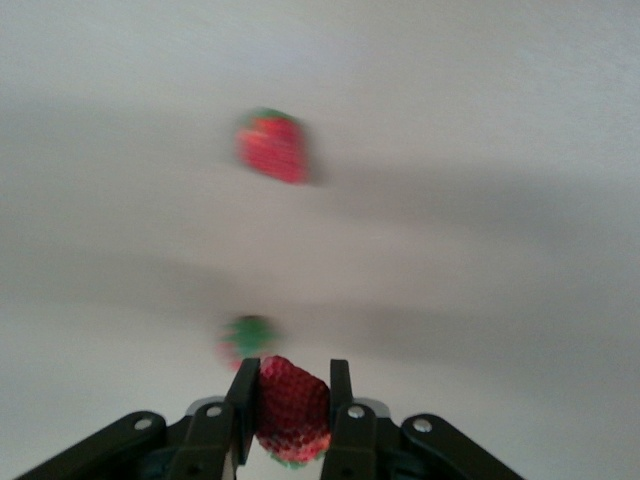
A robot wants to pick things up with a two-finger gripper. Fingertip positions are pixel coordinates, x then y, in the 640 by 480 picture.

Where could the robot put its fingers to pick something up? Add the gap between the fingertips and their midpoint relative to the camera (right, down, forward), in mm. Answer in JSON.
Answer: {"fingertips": [[243, 103], [310, 192]], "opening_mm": 57, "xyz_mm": [-24, -48, 203]}

